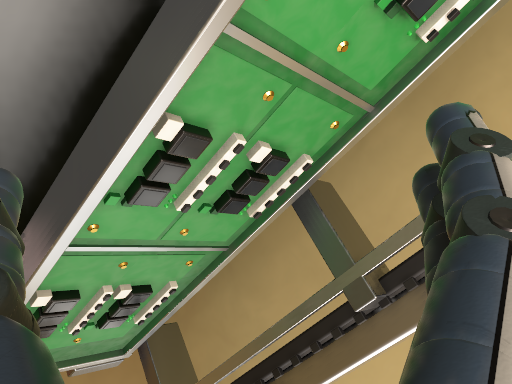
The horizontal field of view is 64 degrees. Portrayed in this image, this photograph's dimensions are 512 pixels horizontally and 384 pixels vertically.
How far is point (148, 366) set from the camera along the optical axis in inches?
48.97

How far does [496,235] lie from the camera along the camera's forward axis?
0.068 meters

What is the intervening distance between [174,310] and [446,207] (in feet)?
3.359

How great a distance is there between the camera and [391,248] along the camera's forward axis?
31.01 inches

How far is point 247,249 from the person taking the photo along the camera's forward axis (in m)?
2.277

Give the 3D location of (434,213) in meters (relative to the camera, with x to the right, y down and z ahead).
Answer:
(0.046, 0.005, 0.105)

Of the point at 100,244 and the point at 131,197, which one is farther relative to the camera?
the point at 100,244

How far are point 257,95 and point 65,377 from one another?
2.383m

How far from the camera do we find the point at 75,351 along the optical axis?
3.344ft

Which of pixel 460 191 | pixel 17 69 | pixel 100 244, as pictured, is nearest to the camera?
pixel 460 191

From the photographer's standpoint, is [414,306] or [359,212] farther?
[359,212]

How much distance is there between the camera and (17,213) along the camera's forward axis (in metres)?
0.106

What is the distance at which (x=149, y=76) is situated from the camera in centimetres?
48.3

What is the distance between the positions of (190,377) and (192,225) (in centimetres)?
72.5

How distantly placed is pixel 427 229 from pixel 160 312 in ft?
3.402

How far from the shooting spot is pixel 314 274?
6.485 ft

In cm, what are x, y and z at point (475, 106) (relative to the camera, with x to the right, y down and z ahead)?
(84.2, -32.8, 158.3)

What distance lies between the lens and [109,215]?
25.14 inches

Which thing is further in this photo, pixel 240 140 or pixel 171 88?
pixel 240 140

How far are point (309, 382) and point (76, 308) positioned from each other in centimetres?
54.7

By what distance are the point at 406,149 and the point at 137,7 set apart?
143.0 cm

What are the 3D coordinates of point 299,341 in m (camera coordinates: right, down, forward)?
(0.101, 0.348, 0.960)

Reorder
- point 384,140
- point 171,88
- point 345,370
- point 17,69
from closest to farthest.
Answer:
point 171,88 → point 17,69 → point 345,370 → point 384,140
